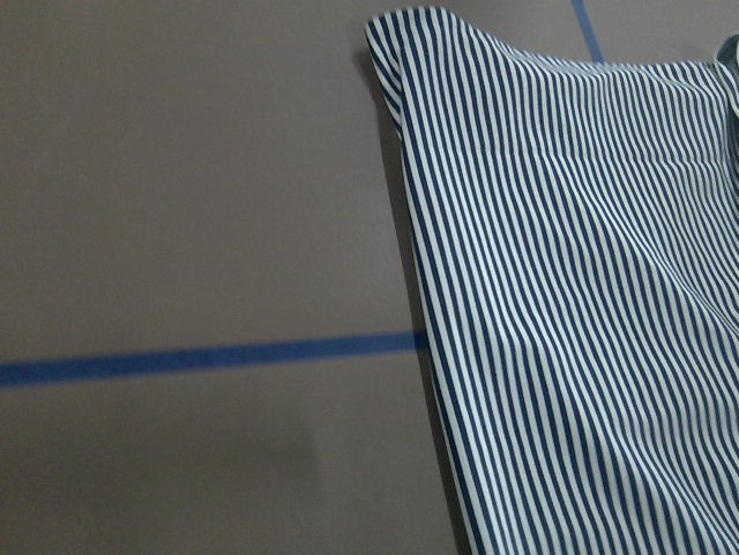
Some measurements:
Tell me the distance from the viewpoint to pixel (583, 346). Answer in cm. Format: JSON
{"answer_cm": 28.3}
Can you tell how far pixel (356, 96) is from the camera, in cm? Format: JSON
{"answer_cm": 28.3}
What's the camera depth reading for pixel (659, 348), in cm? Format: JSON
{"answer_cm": 29.9}
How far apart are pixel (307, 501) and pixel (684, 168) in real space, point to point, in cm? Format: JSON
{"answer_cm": 31.5}
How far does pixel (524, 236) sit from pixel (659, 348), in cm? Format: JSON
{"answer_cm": 9.9}
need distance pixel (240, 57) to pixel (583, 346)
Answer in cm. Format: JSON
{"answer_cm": 23.0}
